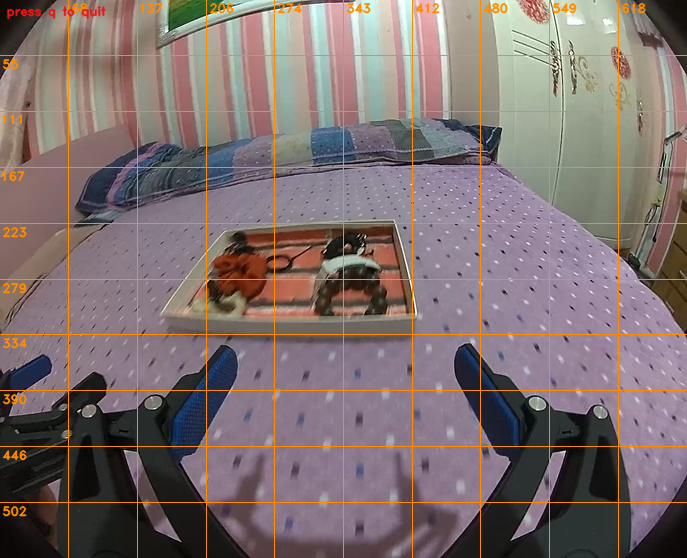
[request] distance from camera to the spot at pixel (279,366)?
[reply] 267mm.
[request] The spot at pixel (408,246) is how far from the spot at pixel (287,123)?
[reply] 1374mm.
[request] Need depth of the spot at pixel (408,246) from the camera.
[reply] 443mm.
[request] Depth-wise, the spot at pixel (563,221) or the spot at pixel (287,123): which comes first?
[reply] The spot at pixel (563,221).
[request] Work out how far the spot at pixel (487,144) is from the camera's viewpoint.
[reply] 921mm.
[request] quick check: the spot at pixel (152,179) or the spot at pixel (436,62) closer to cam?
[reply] The spot at pixel (152,179).
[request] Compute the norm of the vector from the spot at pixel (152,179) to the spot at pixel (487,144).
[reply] 1543mm.
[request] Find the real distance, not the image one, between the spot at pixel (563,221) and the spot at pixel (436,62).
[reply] 1330mm.
